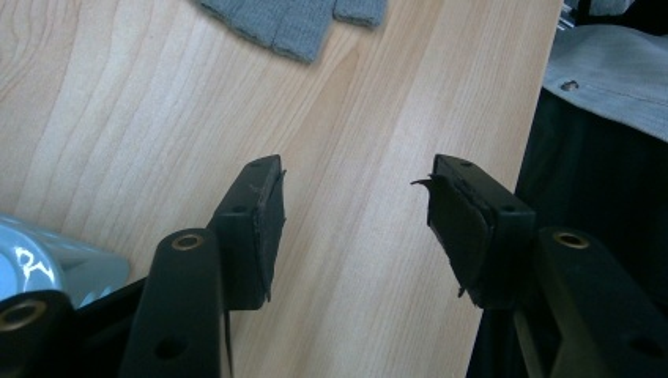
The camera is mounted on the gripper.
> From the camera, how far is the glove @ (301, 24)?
7.4 inches
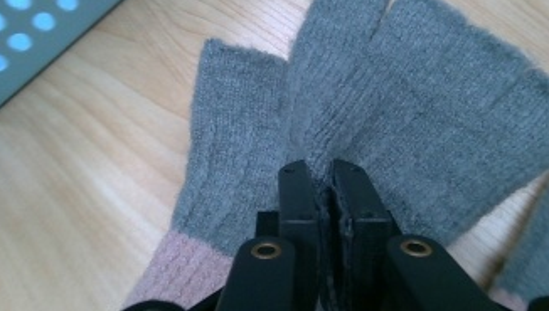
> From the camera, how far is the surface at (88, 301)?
6.4 inches
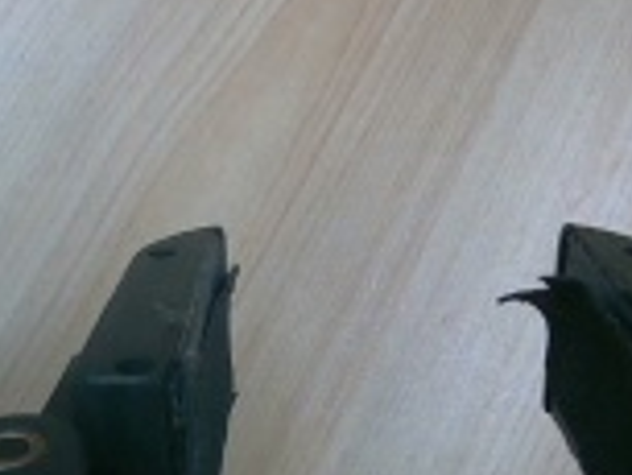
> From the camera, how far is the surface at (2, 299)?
6.6 inches
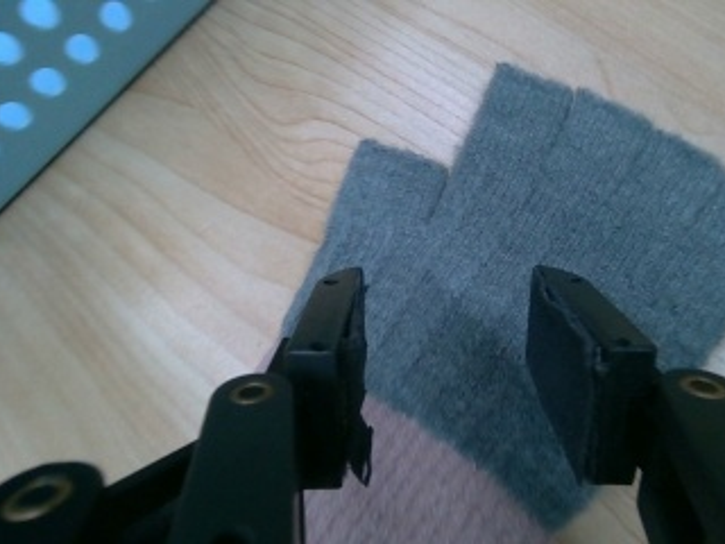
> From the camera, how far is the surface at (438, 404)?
5.2 inches
